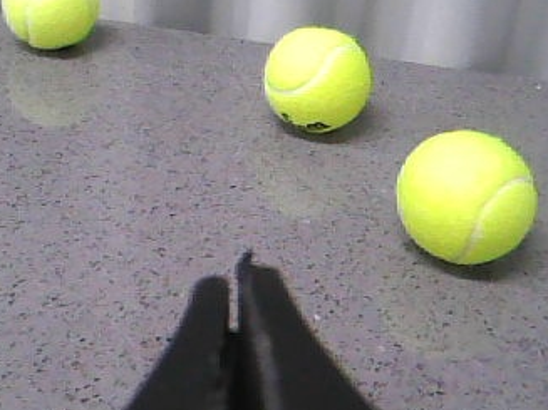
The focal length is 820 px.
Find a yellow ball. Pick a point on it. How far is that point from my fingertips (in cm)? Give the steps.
Where the fingertips would meet: pixel (245, 334), depth ≈ 11.7 cm
Yellow ball: pixel (466, 186), depth ≈ 39.1 cm
Forward = object depth − fingertip depth = 39.1 − 11.7 = 27.4 cm
Right of the fingertips ≈ 11.2 cm
Down from the fingertips ≈ 0.5 cm
Distance = √(forward² + right² + down²) = √(27.4² + 11.2² + 0.5²) = 29.6 cm
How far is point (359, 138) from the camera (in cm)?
53.1
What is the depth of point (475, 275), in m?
0.42
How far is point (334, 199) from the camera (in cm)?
46.5
